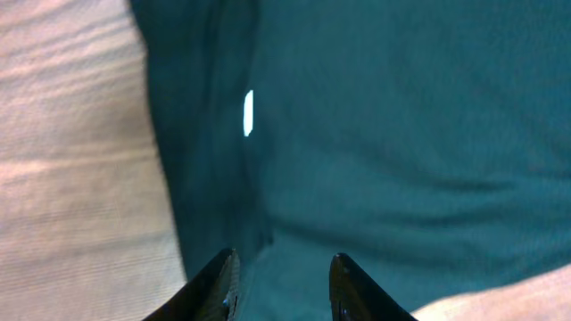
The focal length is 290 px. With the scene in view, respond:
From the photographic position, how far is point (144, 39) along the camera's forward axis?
17.2 centimetres

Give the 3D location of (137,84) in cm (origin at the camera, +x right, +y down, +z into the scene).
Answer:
(-9.2, -4.8, 17.9)

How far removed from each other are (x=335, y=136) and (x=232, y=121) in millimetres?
75

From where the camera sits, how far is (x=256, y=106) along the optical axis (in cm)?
19.7

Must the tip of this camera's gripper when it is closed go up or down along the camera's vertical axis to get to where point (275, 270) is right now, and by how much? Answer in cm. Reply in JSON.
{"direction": "down", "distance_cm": 5.9}

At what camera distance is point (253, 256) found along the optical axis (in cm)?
23.7

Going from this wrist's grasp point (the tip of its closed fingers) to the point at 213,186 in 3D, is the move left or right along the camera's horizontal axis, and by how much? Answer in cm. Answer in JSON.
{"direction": "left", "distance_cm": 5.2}

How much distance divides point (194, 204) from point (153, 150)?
4.9cm

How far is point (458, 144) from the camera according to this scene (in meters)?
0.237

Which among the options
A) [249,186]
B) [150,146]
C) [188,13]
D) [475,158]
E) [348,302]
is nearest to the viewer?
[348,302]

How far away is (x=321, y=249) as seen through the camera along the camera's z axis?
0.802 ft

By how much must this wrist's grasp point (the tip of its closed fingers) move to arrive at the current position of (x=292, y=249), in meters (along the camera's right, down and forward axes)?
(0.006, 0.039, 0.146)

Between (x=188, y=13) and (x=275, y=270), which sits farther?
(x=275, y=270)

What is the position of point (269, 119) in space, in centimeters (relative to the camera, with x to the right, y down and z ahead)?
(-1.1, -2.9, 20.1)

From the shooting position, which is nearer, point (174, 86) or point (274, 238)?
point (174, 86)

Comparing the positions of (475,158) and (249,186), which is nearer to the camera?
(249,186)

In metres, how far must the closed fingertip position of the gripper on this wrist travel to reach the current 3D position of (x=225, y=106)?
0.127

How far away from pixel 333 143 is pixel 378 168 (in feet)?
0.150

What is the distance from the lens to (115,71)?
0.573ft

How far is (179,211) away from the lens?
8.31 inches

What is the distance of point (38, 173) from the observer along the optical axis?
0.607 ft

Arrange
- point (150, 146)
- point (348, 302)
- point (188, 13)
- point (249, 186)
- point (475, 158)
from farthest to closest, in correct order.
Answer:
point (475, 158), point (249, 186), point (150, 146), point (188, 13), point (348, 302)

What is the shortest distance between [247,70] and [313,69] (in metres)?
0.044

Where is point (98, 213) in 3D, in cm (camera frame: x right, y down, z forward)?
(-13.1, 3.6, 20.0)

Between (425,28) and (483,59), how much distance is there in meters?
0.056

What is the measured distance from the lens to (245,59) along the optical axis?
0.186 m

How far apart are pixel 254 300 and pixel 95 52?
22.1 centimetres
